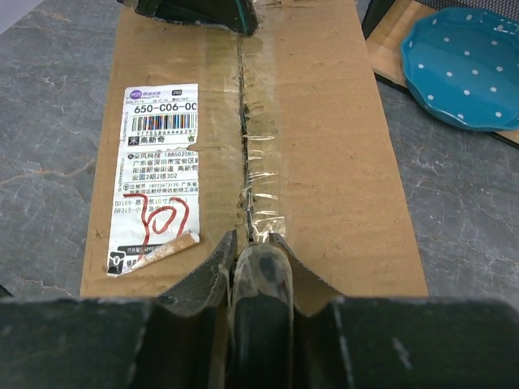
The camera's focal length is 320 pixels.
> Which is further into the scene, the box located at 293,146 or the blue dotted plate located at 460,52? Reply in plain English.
The blue dotted plate is further.
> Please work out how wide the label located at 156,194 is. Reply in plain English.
Something like 5.0 cm.
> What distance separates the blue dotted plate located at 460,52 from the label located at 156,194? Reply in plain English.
~45.9 cm
